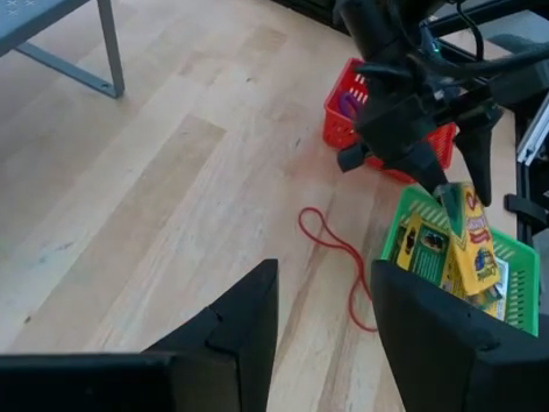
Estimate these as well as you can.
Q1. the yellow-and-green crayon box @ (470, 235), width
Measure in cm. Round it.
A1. 4 centimetres

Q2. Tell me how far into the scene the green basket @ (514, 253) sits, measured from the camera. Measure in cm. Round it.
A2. 38 centimetres

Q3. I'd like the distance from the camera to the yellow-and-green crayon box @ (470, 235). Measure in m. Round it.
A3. 0.33 metres

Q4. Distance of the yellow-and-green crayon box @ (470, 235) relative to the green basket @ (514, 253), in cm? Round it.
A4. 9 centimetres

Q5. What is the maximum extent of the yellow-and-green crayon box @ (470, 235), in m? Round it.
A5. 0.10 metres

